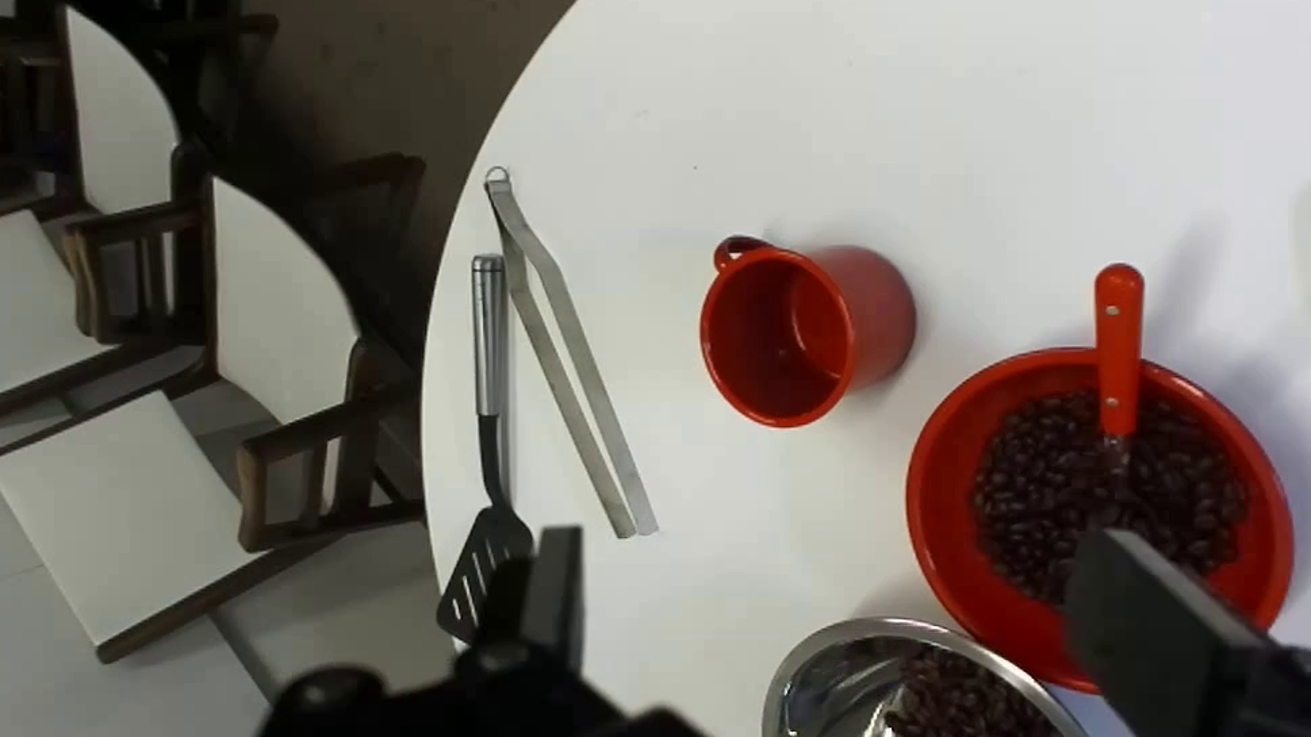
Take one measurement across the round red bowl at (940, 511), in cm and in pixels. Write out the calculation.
Actual span ≈ 16.5 cm
Opposite edges: (923, 573), (1261, 448)
Apparent span = √((1261 - 923)² + (573 - 448)²) = 360 px
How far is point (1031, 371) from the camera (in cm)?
47.5
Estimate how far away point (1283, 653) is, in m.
0.12
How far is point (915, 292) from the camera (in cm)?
53.7
